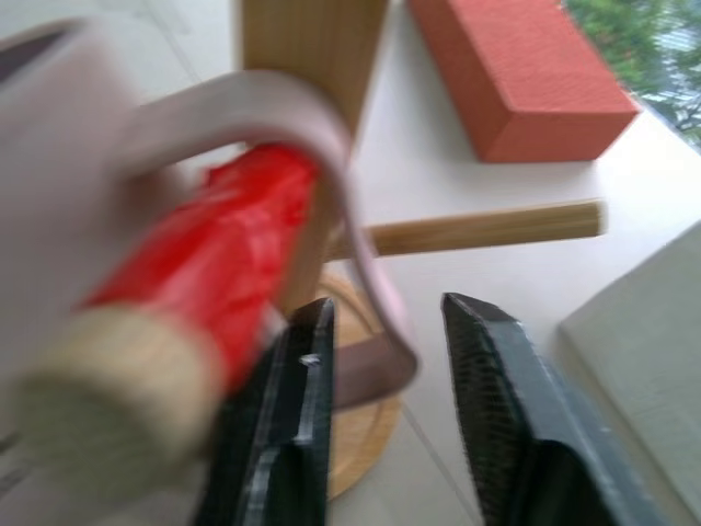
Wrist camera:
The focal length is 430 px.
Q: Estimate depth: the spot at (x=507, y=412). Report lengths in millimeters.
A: Roughly 62 millimeters from the viewpoint.
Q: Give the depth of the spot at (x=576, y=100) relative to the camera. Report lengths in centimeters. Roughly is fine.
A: 32 centimeters from the camera.
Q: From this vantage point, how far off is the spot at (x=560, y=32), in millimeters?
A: Approximately 371 millimeters.
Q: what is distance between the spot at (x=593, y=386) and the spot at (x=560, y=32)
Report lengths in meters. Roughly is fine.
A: Roughly 0.30 meters in a straight line.
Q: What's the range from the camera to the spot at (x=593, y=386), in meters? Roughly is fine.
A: Maybe 0.25 meters.
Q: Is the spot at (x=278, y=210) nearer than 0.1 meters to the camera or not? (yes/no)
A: Yes.
